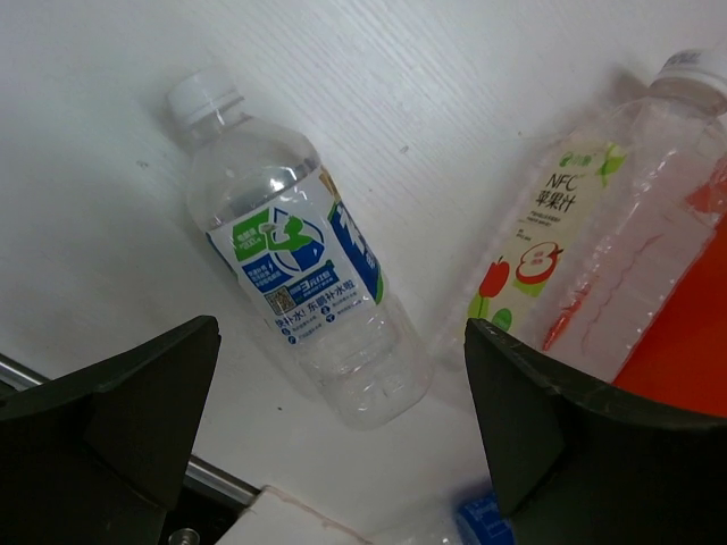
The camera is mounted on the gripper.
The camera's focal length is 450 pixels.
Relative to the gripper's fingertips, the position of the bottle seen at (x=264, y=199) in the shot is higher.
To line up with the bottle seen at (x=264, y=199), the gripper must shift left.
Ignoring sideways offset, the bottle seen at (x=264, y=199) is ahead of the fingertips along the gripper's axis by 0.06 m.
